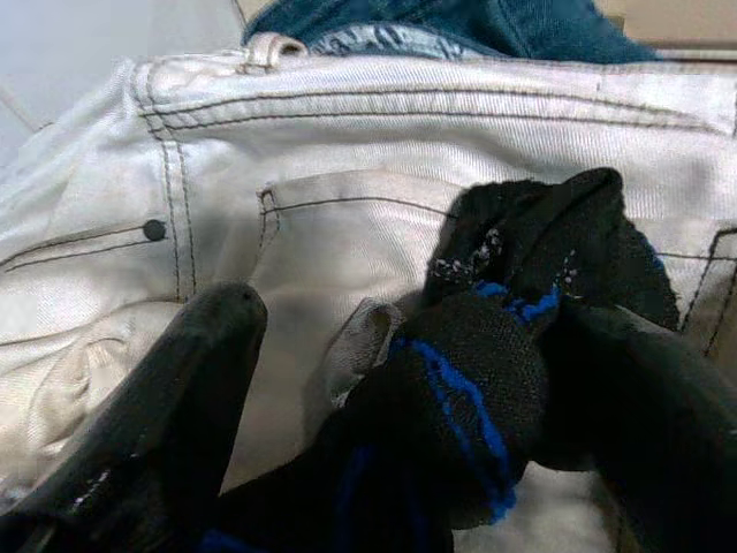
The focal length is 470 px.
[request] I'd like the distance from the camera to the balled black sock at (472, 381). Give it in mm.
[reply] 75 millimeters or so.
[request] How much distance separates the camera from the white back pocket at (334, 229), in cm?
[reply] About 12.7 centimeters.
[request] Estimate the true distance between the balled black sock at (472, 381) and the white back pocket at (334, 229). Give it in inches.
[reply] Approximately 2.5 inches.
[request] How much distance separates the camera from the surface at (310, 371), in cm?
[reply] Close to 11.3 centimeters.
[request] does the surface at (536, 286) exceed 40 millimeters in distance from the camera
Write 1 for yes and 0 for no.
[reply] 1
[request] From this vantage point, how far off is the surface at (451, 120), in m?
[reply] Approximately 0.122 meters.
